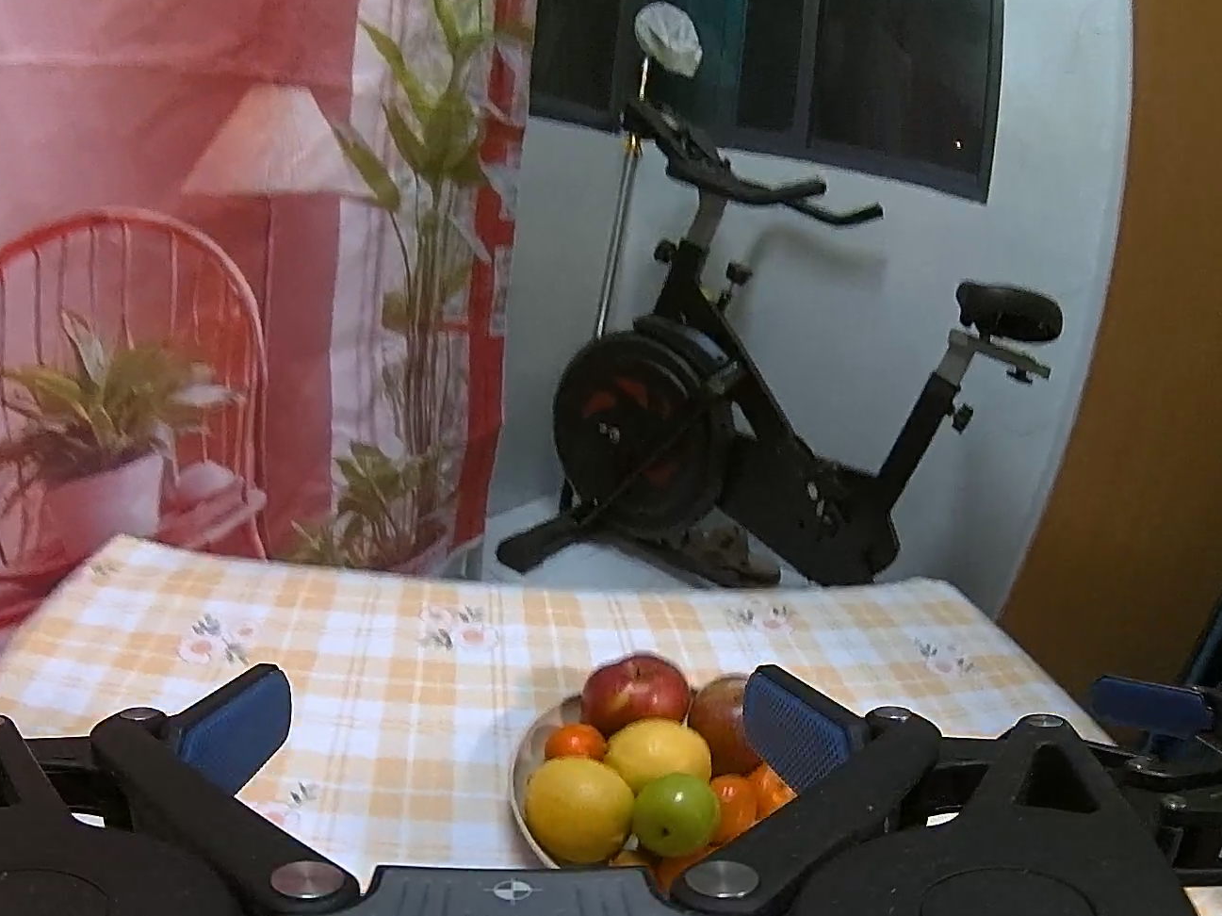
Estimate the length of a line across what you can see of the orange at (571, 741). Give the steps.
Actual span ≈ 3.5 cm
Endpoints: (546, 741), (605, 741)
Span in pixels = 605 - 546 = 59 px
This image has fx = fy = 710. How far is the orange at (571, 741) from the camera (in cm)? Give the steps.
Depth = focal length × actual span / span in pixels = 710 × 3.5 / 59 = 42.1 cm
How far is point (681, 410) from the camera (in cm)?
143.1
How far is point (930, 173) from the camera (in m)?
1.234
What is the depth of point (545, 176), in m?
1.534
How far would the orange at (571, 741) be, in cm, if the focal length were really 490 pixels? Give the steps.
Depth = focal length × actual span / span in pixels = 490 × 3.5 / 59 = 29.1 cm
